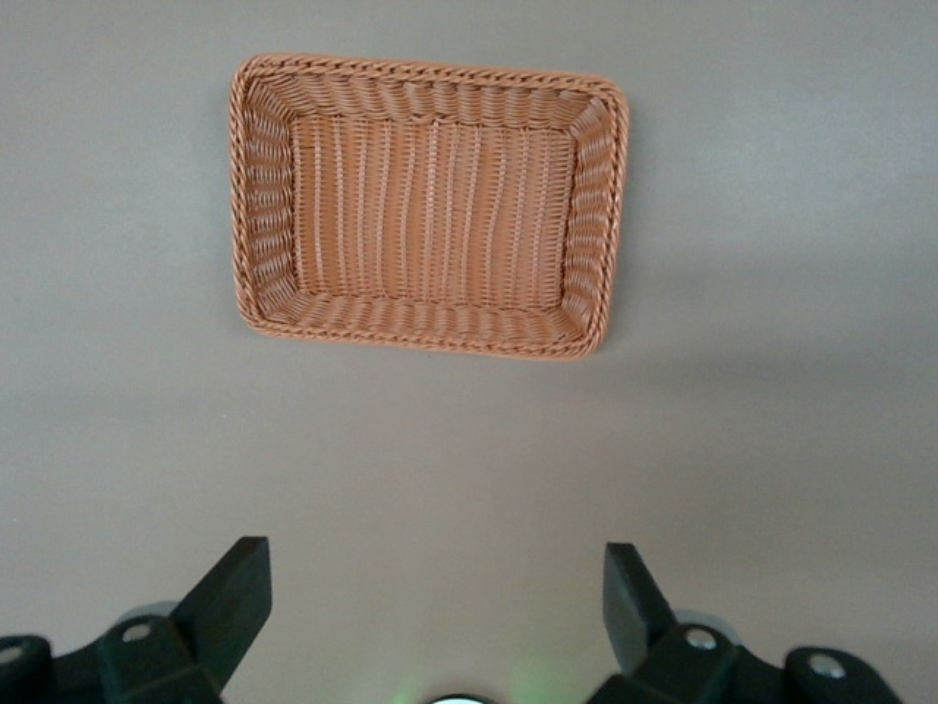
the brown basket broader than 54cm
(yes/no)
No.
